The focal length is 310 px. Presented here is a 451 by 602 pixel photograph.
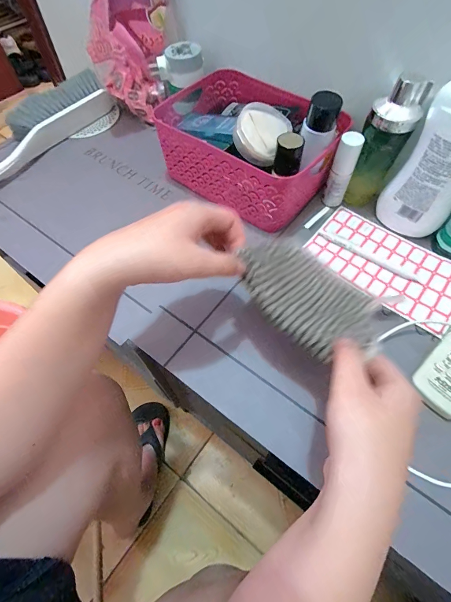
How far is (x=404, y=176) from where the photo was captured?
0.38m

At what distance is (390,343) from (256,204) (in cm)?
24.2

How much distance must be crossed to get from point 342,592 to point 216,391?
0.20m

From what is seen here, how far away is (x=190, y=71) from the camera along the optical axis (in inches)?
18.39

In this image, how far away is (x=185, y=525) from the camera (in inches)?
25.50

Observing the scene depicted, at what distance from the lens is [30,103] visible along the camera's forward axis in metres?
0.54

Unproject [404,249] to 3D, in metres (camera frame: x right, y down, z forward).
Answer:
(0.248, -0.071, 0.423)

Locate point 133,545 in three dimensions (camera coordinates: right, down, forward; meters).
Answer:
(-0.191, 0.507, 0.634)

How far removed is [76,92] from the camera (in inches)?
21.76

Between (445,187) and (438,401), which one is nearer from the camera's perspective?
(438,401)

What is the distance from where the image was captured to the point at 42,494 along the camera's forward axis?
0.29 metres

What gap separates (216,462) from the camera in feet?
2.32

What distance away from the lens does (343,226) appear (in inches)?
17.48

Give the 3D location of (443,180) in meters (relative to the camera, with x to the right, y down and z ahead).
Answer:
(0.251, -0.139, 0.352)

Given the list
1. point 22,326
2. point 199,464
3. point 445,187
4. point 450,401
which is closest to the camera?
point 22,326

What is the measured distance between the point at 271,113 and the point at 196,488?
2.406 feet

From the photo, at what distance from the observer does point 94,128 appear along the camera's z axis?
0.57 meters

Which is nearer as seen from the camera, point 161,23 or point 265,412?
point 265,412

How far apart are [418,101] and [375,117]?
0.04m

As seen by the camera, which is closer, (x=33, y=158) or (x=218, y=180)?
(x=218, y=180)

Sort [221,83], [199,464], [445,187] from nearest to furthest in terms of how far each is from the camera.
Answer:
[445,187] → [221,83] → [199,464]

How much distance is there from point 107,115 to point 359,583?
0.72 metres

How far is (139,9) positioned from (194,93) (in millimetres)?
141
